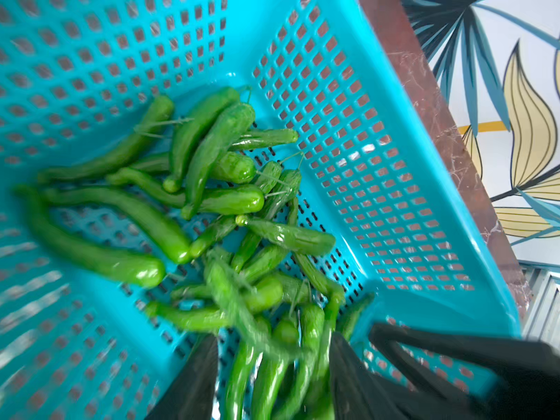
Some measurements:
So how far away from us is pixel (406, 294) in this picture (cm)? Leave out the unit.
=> 24.9
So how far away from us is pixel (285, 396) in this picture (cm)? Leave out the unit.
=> 19.1
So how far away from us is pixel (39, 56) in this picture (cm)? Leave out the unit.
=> 10.9
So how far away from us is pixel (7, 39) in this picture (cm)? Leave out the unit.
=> 9.6
